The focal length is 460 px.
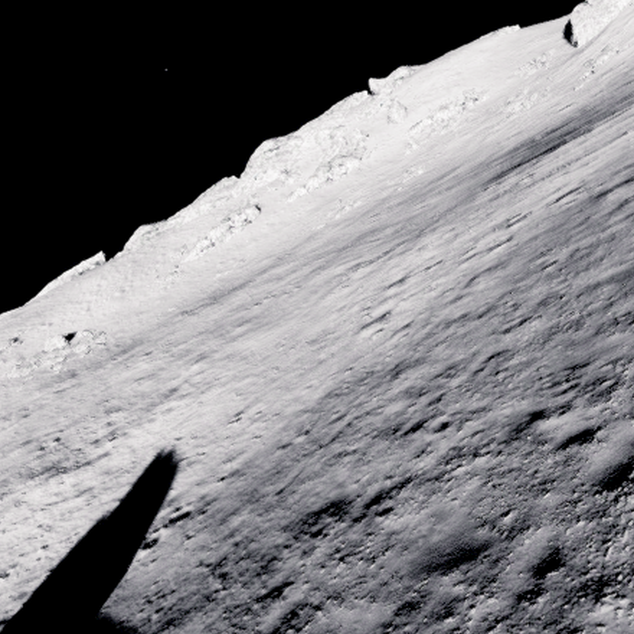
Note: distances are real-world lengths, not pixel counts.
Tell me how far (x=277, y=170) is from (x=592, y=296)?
6997 cm

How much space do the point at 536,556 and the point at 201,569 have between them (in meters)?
9.23

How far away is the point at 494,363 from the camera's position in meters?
9.80

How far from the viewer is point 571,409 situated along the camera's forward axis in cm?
677

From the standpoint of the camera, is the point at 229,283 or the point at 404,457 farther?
the point at 229,283

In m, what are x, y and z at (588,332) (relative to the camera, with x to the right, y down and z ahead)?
(5.14, 0.28, 8.21)

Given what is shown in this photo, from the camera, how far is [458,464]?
25.2ft

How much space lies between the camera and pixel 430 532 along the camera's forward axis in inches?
267

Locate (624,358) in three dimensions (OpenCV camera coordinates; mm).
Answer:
(4923, 651, 6868)

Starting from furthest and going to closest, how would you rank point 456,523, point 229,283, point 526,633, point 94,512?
point 229,283
point 94,512
point 456,523
point 526,633

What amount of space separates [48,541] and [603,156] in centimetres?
2783

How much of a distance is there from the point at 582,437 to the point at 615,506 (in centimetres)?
143

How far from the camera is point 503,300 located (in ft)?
40.5

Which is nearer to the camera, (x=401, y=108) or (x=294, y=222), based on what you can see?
(x=294, y=222)

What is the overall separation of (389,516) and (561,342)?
4.69 m

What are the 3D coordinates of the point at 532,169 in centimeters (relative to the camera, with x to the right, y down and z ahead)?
(1132, -770, 2340)

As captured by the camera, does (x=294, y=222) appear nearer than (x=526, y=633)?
No

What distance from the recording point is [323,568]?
315 inches

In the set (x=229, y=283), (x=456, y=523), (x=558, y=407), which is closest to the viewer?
(x=456, y=523)

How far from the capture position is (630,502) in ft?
15.5

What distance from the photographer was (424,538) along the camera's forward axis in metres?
6.77

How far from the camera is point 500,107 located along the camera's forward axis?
171 ft

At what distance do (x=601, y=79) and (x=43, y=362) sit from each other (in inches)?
2416
